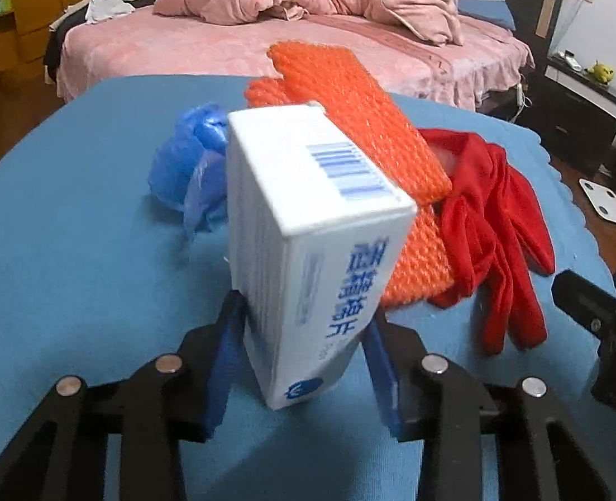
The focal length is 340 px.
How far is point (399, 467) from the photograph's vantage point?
0.121 metres

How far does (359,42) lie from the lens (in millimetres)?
739

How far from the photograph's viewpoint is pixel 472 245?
183 millimetres

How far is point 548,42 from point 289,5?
1.576 m

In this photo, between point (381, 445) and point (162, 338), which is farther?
point (162, 338)

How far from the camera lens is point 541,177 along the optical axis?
0.949 feet

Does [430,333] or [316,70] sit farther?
[316,70]

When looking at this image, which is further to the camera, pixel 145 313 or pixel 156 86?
pixel 156 86

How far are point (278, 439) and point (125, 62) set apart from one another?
2.377 ft

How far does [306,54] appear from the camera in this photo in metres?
0.196

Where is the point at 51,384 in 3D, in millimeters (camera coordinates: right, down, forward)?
(-123, 69, 123)

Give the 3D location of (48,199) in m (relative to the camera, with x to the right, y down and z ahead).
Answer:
(-0.199, -0.034, 0.207)

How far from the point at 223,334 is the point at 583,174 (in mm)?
1973

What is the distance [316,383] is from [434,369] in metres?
0.059

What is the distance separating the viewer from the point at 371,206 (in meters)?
0.070

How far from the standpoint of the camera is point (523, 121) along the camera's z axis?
1.468 m

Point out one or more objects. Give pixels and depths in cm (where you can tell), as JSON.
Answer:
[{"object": "orange foam net sheet", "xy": [356, 130]}, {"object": "blue table cloth", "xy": [49, 270], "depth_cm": 16.7}, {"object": "crumpled blue bag", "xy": [189, 164], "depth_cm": 15.3}]

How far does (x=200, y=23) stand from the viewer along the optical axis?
78.2 cm
